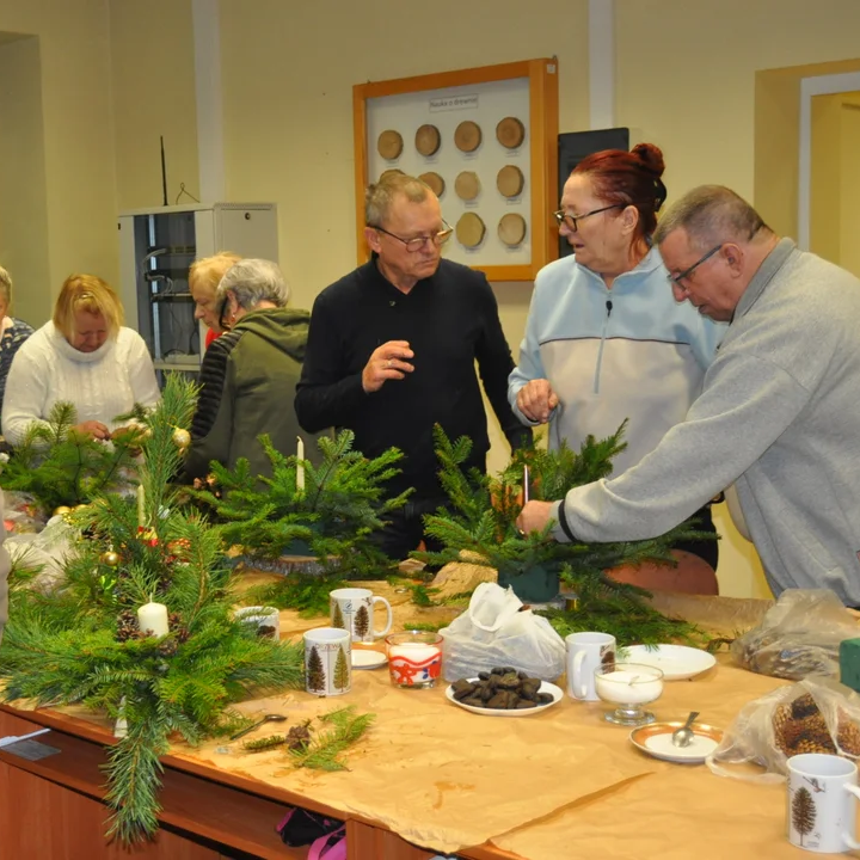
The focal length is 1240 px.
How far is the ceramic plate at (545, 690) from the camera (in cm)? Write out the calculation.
Endpoints: (447, 700), (563, 695)
Actual size ~ 19.3 cm
Size in the image = sqrt((563 - 447)**2 + (700 - 695)**2) = 116 px
Depth = focal length * actual size / size in the image = 1240 * 19.3 / 116 = 206.3 cm
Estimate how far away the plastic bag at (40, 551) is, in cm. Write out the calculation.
Endpoints: (10, 560), (75, 530)
Actual size ~ 16.8 cm
Size in the image = sqrt((75 - 10)**2 + (560 - 530)**2) = 72 px
Depth = focal length * actual size / size in the image = 1240 * 16.8 / 72 = 289.3 cm
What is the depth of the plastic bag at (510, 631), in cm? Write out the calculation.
Endpoints: (442, 645), (565, 645)
Actual size ~ 21.9 cm
Size in the image = 565 - 442 = 123 px
Depth = focal length * actual size / size in the image = 1240 * 21.9 / 123 = 220.8 cm
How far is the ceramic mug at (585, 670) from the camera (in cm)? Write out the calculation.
Endpoints: (590, 631), (590, 701)
Actual size ~ 11.9 cm
Size in the image = 701 - 631 = 70 px
Depth = focal length * actual size / size in the image = 1240 * 11.9 / 70 = 210.8 cm
